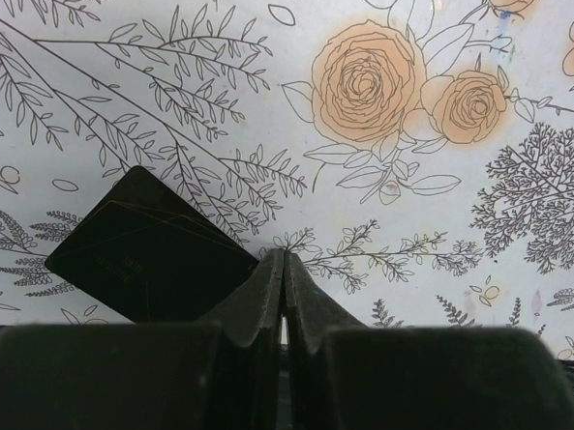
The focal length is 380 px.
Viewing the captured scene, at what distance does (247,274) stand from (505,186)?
0.363ft

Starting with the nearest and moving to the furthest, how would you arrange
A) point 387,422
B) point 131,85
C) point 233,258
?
point 387,422 → point 131,85 → point 233,258

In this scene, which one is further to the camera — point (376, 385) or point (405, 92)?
point (405, 92)

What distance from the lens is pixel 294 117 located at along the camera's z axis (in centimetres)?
12.9

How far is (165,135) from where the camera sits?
12.5 cm

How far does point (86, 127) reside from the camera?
0.120 meters

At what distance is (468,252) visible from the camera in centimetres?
16.5

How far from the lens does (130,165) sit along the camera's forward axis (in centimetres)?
12.7

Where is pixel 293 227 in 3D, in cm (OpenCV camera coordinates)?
(0.3, 0.5, 14.7)

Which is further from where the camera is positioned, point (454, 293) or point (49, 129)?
point (454, 293)

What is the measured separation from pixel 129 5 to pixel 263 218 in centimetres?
8.0

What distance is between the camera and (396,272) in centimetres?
16.3

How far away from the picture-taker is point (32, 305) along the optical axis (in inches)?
5.64

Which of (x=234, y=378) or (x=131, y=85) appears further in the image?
(x=131, y=85)

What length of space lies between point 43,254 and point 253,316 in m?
0.096

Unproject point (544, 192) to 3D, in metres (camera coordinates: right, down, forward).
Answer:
(0.108, -0.009, 0.158)

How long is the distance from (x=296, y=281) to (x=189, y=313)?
0.062 metres

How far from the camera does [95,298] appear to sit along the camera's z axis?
0.474 ft

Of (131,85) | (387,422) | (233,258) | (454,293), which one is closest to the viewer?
(387,422)

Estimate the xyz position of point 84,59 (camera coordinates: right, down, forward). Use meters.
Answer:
(-0.060, -0.047, 0.112)

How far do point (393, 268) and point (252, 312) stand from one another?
0.305 ft

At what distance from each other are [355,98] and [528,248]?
10.9 centimetres

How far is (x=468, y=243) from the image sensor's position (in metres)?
0.162
